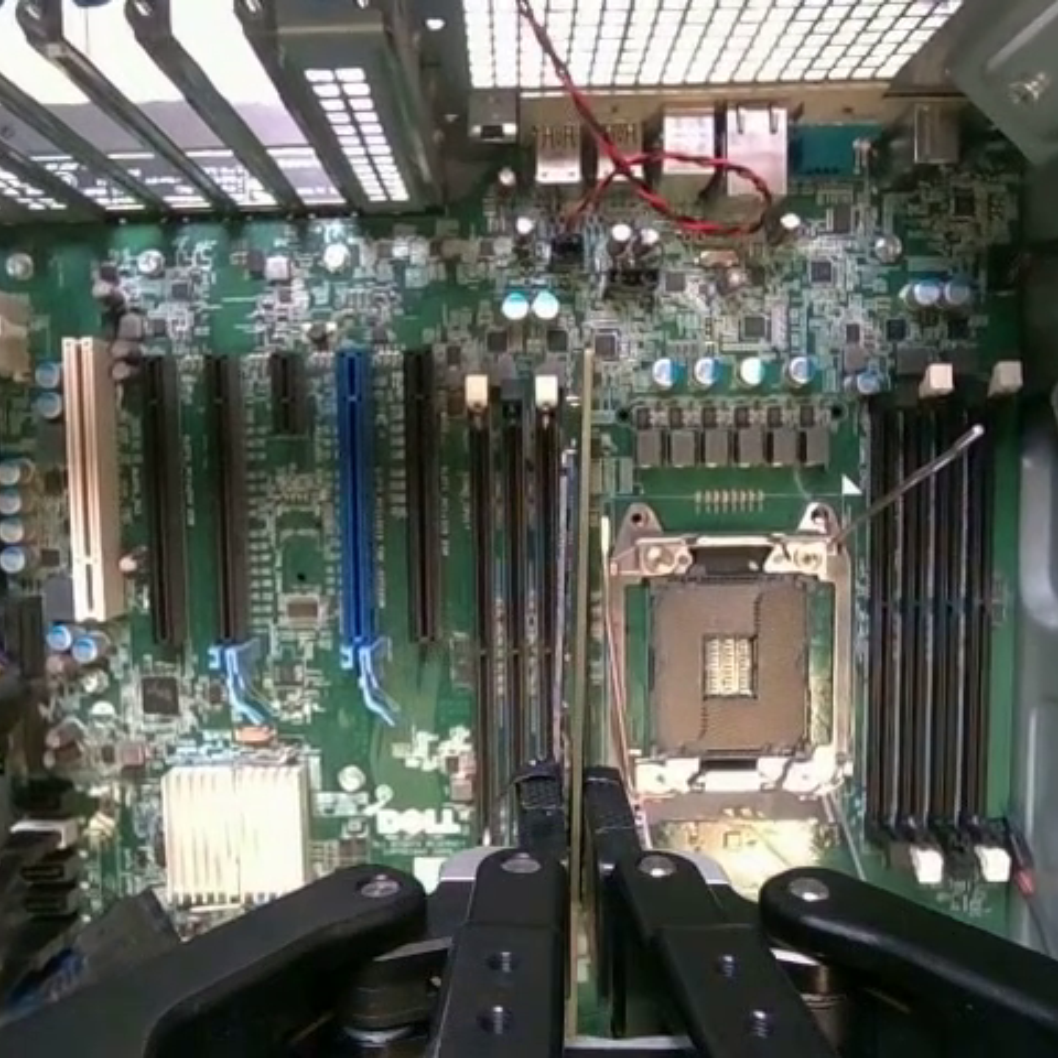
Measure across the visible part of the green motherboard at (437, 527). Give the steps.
Physical size ≈ 31.6 cm
Edges: (1, 527), (1017, 527)
Apparent size = 1017 - 1 = 1016 px
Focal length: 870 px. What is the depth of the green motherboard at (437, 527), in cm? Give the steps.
Distance = focal length · physical size / apparent size = 870 · 31.6 / 1016 = 27.1 cm
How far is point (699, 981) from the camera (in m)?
0.080
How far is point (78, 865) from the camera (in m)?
0.281
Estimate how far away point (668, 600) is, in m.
0.270
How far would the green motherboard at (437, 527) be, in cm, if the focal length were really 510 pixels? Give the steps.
Distance = focal length · physical size / apparent size = 510 · 31.6 / 1016 = 15.9 cm
